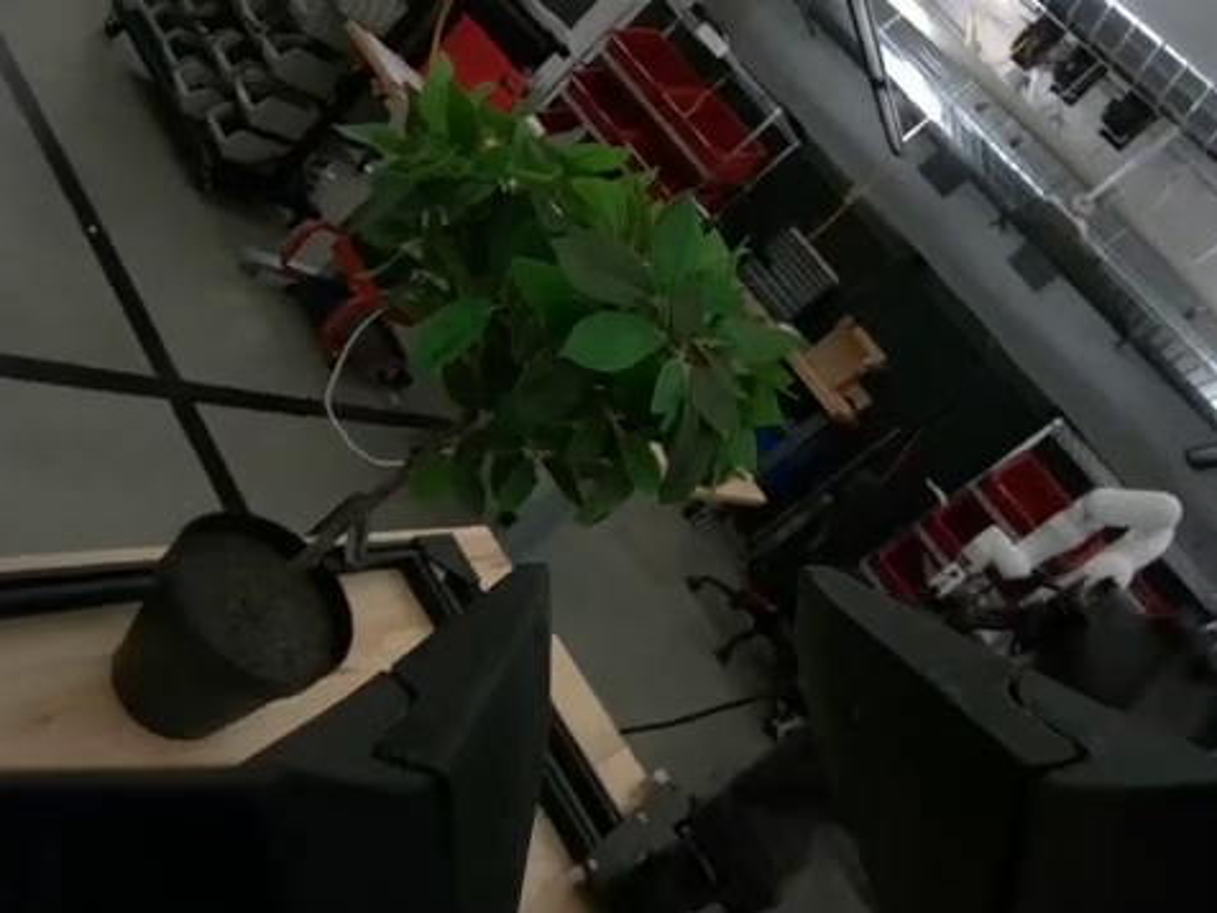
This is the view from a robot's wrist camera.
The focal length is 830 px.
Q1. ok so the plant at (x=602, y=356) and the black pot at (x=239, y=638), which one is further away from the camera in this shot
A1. the black pot

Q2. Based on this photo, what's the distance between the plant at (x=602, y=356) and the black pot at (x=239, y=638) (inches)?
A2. 10.9 in

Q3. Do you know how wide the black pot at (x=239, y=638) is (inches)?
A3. 4.0 in

